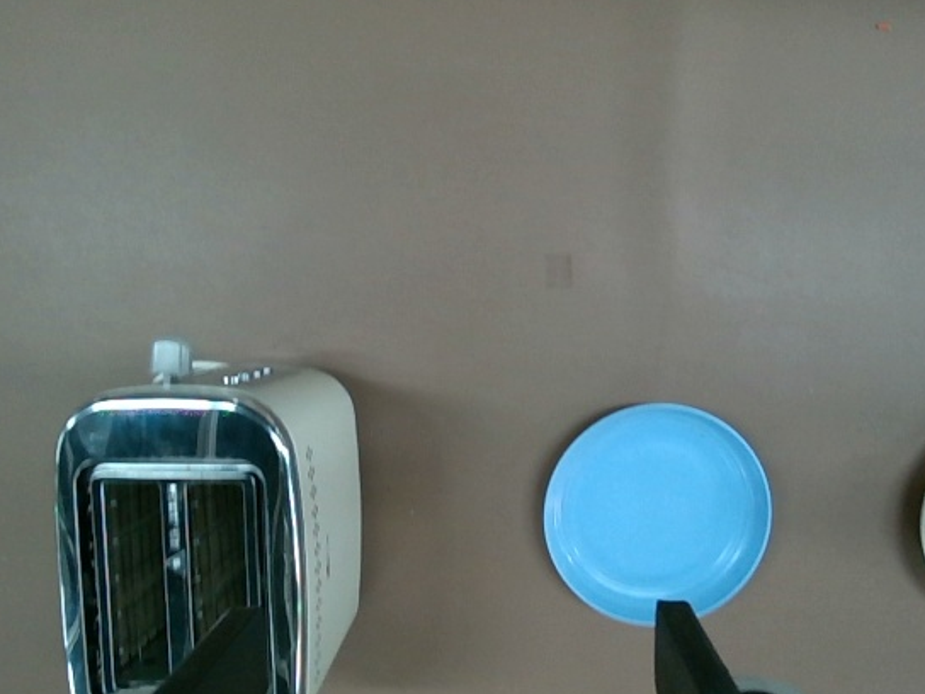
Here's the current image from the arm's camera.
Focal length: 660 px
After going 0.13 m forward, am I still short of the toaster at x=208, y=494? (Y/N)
Y
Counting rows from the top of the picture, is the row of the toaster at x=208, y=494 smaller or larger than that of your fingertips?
smaller
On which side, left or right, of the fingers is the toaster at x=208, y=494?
left
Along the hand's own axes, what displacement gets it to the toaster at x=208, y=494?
left: 0.182 m, down: 0.040 m, forward: 0.253 m
